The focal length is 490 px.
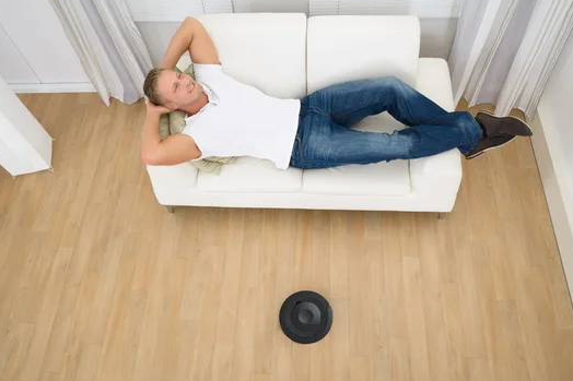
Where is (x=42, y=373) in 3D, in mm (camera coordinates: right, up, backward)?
(-1089, -818, -2217)

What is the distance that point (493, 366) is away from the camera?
6.86ft

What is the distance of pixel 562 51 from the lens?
2.37 m

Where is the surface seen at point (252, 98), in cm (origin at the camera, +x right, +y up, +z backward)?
(-15, 41, -221)

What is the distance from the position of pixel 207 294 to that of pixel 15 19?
6.06 ft

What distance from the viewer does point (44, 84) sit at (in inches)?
121

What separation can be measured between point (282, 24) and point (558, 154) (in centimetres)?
149

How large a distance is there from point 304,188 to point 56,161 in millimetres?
1518

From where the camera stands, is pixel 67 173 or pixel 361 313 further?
pixel 67 173

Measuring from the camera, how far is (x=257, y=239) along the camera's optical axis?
2.47 meters

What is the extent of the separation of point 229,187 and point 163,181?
30cm

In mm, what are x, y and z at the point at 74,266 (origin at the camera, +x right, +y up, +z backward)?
(-1053, -381, -2468)

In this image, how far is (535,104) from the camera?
2.58m

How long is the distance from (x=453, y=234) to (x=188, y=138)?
4.46 ft

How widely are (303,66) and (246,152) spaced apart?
0.50 m

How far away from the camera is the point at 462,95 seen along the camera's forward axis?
2.68 m

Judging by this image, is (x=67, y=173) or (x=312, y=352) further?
(x=67, y=173)

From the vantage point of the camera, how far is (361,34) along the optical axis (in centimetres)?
219

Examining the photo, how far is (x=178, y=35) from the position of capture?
7.14 ft

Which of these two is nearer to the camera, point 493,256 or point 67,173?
point 493,256

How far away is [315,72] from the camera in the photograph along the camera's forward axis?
231 centimetres
